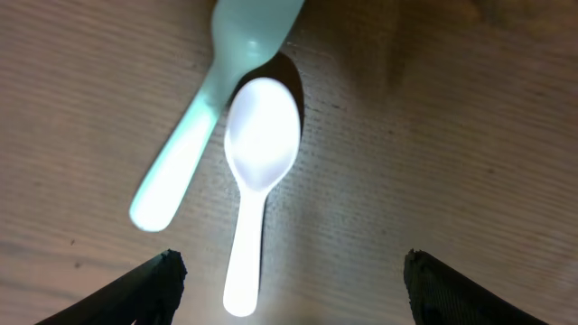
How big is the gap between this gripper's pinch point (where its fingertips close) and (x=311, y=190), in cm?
5.9

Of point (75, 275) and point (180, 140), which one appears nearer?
point (180, 140)

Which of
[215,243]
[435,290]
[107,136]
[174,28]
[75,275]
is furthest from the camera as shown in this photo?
[75,275]

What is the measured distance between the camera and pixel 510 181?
0.140 meters

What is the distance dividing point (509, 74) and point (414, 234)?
0.089 meters

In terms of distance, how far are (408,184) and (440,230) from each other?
0.121 ft

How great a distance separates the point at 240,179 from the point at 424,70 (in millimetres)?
91

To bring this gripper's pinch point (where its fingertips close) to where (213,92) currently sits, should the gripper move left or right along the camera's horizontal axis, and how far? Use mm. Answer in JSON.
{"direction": "left", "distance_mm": 32}

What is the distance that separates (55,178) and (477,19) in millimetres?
210

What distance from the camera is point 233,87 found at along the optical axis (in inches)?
4.83

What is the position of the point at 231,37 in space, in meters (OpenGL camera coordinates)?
(-0.021, 0.045, -0.104)

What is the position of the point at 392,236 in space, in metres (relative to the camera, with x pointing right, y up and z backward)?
(0.055, -0.040, -0.161)

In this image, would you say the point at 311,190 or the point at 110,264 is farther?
the point at 110,264

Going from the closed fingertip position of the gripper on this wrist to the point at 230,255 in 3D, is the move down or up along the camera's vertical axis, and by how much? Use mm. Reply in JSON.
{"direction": "down", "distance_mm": 22}

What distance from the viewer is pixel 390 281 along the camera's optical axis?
0.588ft

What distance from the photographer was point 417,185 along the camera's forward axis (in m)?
0.144

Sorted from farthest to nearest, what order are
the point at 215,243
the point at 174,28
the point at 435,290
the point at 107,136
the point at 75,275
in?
1. the point at 75,275
2. the point at 215,243
3. the point at 107,136
4. the point at 174,28
5. the point at 435,290

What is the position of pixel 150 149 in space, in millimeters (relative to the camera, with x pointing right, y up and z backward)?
(-69, 7, -143)

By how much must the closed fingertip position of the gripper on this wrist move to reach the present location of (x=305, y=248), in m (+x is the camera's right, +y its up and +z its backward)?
(0.009, -0.016, -0.074)

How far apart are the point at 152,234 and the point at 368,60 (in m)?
0.150

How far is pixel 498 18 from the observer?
0.107 meters

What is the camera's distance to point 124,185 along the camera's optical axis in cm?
15.5

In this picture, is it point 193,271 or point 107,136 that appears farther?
point 193,271

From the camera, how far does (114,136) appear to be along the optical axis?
141mm

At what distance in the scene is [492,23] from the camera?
0.107m

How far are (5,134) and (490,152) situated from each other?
233 millimetres

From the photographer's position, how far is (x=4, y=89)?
13.2 centimetres
